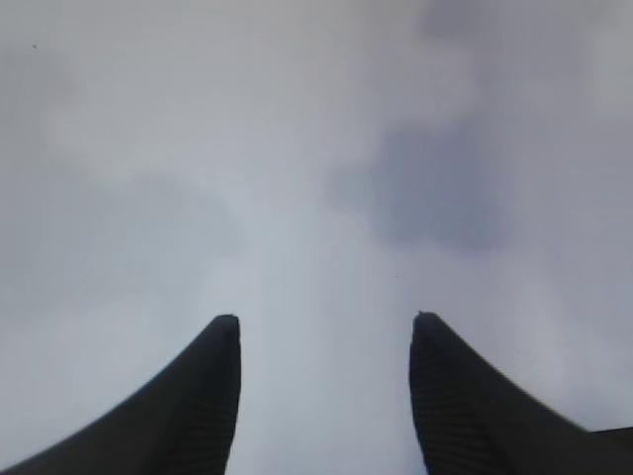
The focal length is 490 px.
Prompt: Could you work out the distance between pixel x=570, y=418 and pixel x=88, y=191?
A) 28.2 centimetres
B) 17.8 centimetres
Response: A) 28.2 centimetres

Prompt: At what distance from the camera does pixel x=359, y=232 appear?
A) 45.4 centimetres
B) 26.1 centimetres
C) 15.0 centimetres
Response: B) 26.1 centimetres

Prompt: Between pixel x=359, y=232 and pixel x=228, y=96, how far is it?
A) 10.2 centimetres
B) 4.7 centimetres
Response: A) 10.2 centimetres

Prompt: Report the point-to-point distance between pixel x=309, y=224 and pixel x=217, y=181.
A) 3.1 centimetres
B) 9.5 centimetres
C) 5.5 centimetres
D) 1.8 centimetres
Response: C) 5.5 centimetres

